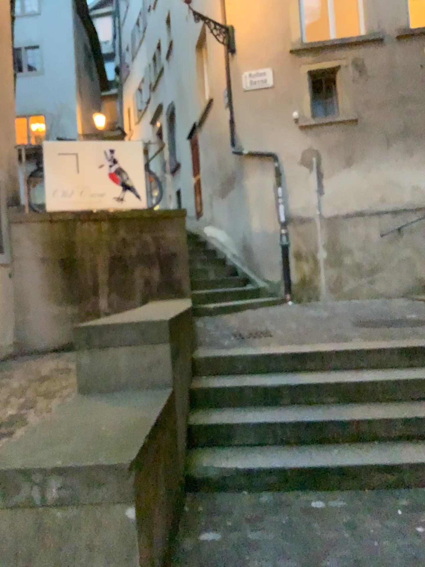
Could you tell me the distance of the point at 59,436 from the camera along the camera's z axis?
1712mm

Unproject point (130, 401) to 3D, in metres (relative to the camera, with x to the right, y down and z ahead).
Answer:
(-0.37, 0.56, 2.15)

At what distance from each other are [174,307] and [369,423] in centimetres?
145

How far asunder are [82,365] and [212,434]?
1014 mm

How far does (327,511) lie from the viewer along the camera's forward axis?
2.36 metres

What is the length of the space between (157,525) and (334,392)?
1.83 m

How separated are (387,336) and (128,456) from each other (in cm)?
284

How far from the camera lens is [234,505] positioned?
2.47 meters

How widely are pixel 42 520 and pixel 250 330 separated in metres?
3.38

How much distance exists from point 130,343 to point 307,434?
1270 mm

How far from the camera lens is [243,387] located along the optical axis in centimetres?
328

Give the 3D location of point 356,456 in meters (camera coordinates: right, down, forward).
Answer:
(0.82, 1.01, 2.70)

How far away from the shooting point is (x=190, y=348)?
3498mm

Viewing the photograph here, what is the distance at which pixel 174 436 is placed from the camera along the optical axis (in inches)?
103

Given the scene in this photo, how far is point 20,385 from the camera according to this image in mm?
3883

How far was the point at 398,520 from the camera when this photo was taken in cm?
226

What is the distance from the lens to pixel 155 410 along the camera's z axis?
1.97 m

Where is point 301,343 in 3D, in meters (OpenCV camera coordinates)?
(0.72, 0.53, 3.82)
